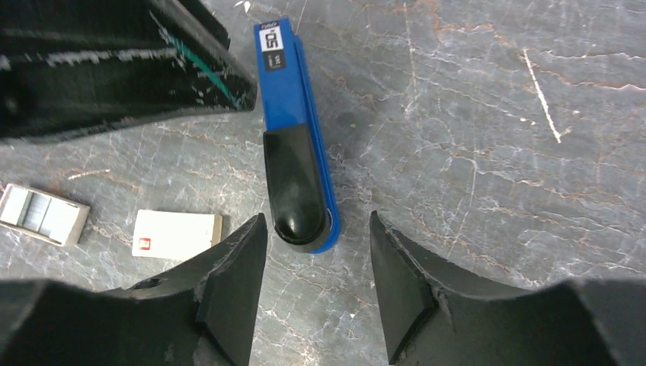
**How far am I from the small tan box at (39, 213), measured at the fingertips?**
The Euclidean distance from the gripper fingertips to the small tan box at (39, 213) is 0.220m.

